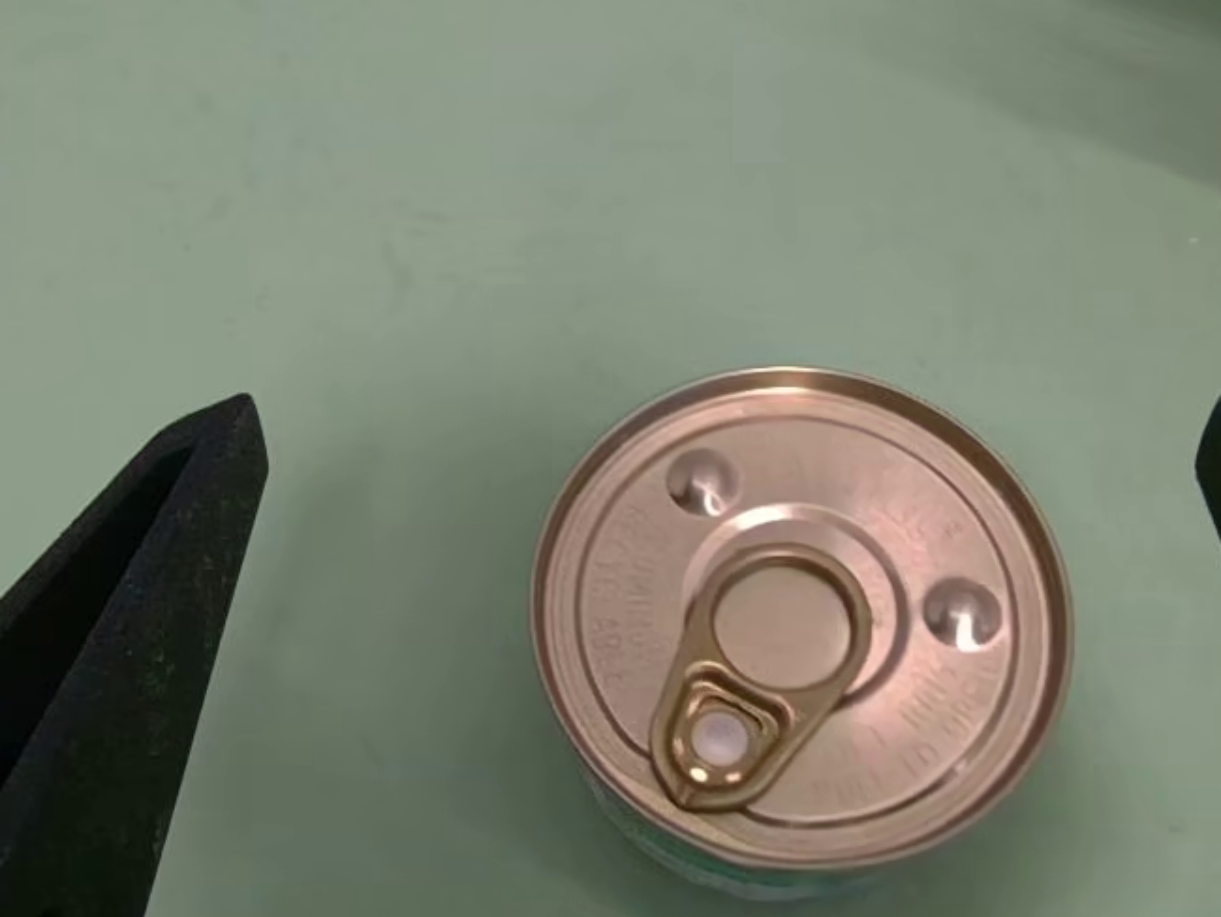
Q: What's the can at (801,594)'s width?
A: 6.5 centimetres.
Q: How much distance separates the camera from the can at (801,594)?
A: 15.1 centimetres.
